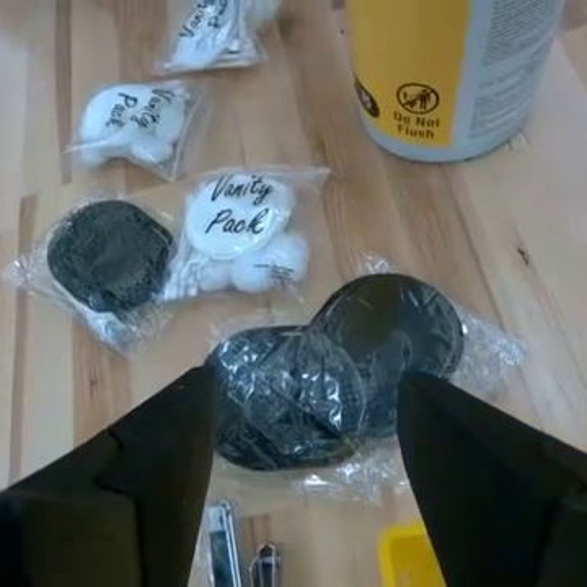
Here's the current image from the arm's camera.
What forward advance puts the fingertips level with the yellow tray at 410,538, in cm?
6.6
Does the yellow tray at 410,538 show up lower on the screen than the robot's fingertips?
yes
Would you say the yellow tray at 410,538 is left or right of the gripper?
right
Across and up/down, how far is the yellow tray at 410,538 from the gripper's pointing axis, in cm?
right by 5.0 and down by 10.9
